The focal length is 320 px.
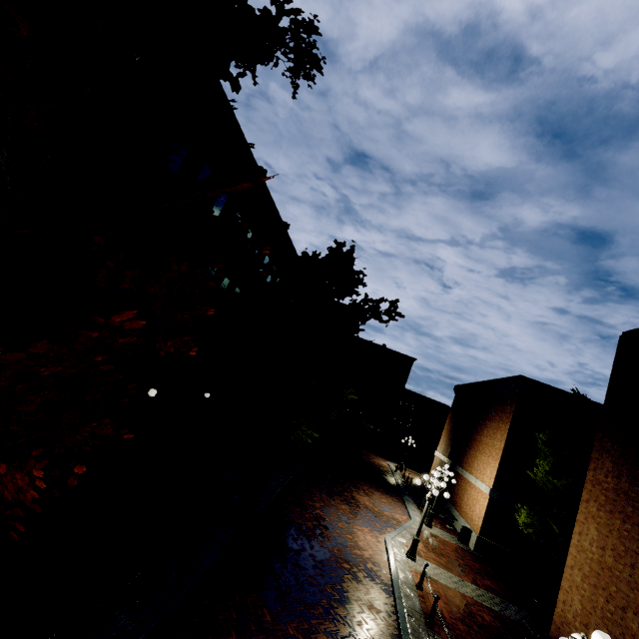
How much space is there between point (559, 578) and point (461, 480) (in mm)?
8588

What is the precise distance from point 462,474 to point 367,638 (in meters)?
17.9

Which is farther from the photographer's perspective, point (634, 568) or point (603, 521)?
point (603, 521)

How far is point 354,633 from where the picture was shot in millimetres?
8180

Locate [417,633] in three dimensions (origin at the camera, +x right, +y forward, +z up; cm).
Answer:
(276, 896, -881)

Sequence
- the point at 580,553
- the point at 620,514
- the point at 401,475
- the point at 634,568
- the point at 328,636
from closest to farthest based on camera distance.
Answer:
the point at 328,636 < the point at 634,568 < the point at 620,514 < the point at 580,553 < the point at 401,475

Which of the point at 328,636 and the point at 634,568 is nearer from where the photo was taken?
the point at 328,636

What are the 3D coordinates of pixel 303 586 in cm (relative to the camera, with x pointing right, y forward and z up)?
(-47, 916, -765)

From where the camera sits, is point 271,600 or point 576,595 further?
point 576,595

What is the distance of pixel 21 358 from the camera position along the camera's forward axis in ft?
8.41

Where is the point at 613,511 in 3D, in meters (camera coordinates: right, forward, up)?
(9.56, 10.38, -6.25)

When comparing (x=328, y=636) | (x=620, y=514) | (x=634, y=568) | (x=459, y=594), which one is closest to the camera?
(x=328, y=636)

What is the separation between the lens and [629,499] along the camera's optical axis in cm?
999

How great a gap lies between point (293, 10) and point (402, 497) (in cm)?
2646

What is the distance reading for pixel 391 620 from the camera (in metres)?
9.30

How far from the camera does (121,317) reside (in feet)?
8.70

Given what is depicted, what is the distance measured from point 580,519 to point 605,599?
8.09 ft

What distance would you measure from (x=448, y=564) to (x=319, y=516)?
641 centimetres

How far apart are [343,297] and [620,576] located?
11818 millimetres

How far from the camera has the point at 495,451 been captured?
19.8 meters

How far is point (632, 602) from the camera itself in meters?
8.79

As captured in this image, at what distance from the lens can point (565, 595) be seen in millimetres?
11008

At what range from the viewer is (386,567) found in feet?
40.3
